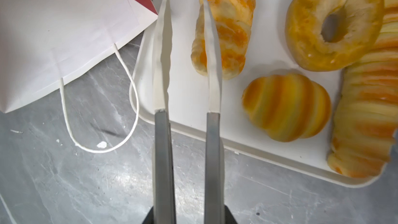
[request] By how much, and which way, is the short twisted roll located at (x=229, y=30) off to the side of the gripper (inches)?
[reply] right by 1.6 inches
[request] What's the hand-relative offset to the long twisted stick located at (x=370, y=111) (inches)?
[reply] right by 7.4 inches, then up by 0.8 inches, then forward by 3.5 inches
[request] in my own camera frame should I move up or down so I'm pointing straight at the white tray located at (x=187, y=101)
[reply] up
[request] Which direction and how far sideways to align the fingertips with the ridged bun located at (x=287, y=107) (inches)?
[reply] right by 3.8 inches
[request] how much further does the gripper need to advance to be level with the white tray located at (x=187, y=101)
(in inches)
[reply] 5.3 inches
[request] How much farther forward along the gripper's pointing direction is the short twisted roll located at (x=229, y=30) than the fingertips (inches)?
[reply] 4.5 inches
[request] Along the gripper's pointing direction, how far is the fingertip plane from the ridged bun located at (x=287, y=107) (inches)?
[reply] 3.2 inches
